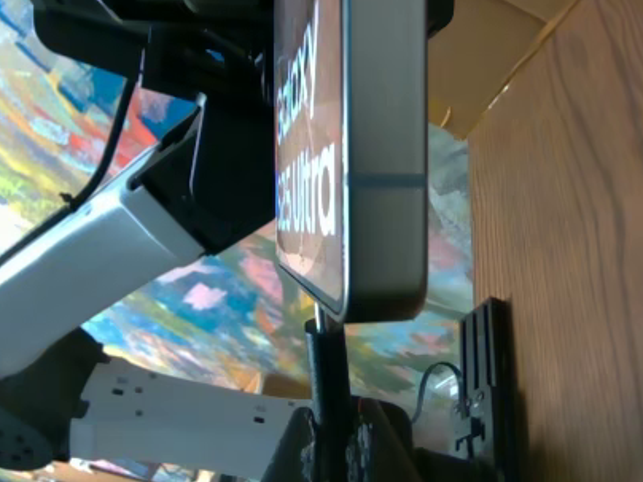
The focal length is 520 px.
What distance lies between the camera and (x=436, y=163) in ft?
2.913

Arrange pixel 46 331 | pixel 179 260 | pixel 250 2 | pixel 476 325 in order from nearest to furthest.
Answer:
pixel 250 2 < pixel 179 260 < pixel 46 331 < pixel 476 325

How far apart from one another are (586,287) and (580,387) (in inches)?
3.45

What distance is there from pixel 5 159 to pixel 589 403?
113.1 centimetres

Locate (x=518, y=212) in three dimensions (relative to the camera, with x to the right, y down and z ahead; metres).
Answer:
(0.227, -0.033, 0.596)

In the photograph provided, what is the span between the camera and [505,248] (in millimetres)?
594

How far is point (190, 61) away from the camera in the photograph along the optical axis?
9.34 inches

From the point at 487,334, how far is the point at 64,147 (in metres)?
0.872

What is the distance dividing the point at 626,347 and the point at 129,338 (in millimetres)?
1473

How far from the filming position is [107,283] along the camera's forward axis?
284 millimetres

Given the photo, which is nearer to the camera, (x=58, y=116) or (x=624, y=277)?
(x=624, y=277)

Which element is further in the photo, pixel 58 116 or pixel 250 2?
pixel 58 116

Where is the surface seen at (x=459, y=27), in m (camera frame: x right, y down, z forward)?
(0.185, -0.285, 0.694)

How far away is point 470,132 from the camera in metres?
0.810

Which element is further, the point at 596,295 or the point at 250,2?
the point at 596,295

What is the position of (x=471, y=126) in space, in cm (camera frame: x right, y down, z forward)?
(23.4, -17.7, 80.3)

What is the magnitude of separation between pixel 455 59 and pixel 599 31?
0.647 feet

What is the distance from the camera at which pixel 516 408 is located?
18.77 inches

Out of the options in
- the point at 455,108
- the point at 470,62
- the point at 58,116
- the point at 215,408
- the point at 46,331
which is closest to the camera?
the point at 46,331

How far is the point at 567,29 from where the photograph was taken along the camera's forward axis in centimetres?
63.7

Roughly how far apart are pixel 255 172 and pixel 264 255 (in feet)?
3.116

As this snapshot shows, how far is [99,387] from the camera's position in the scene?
36.6cm

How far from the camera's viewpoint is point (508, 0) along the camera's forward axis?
657 mm
